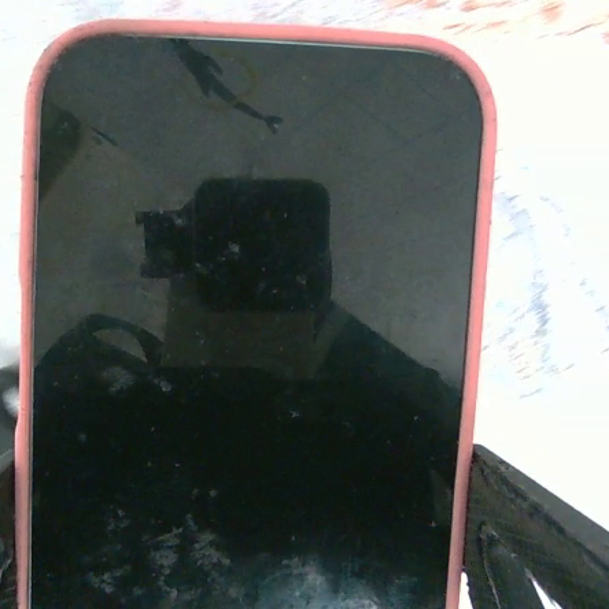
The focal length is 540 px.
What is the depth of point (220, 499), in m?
0.087
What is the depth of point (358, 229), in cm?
8.5
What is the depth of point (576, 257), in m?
0.134
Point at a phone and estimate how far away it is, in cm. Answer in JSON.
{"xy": [254, 210], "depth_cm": 8.4}
